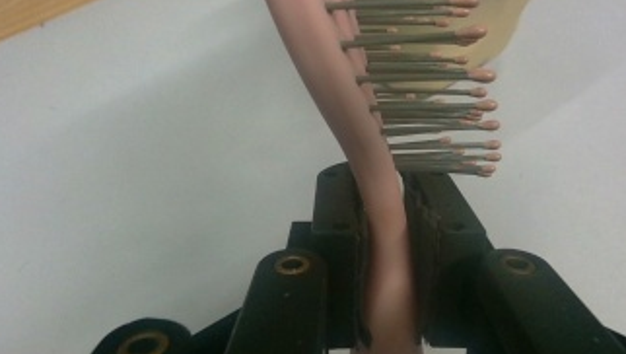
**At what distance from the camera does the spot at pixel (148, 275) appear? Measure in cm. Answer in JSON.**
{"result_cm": 19.8}

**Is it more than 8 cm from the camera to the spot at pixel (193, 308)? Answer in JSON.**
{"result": true}

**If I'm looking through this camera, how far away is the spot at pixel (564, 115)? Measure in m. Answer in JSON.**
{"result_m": 0.221}

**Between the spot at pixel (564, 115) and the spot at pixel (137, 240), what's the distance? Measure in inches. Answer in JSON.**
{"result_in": 9.0}

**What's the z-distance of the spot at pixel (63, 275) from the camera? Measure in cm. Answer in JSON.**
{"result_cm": 20.1}

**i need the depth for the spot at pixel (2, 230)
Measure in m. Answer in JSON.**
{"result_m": 0.213}

